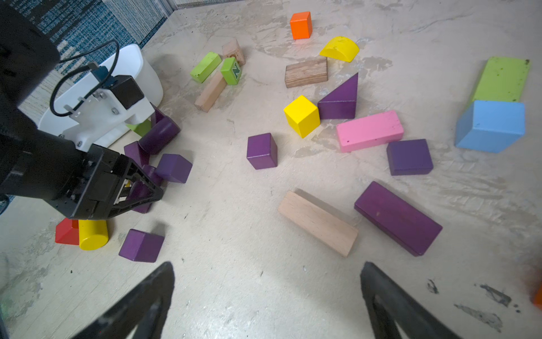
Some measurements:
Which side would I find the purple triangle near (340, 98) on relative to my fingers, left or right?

right

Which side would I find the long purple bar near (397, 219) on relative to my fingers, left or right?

right

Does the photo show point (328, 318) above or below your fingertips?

below

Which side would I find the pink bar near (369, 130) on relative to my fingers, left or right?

right

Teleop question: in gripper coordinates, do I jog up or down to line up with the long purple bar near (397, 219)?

down

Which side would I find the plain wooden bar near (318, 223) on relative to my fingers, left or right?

right

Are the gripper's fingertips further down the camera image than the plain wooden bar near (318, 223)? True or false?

true

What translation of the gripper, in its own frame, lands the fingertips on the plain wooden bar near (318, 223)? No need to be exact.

5 cm right / 4 cm down / 8 cm forward

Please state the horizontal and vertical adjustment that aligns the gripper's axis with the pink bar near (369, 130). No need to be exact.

11 cm right / 3 cm up

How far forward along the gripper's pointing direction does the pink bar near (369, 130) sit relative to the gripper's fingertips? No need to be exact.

14 cm

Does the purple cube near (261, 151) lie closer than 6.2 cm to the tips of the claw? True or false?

false

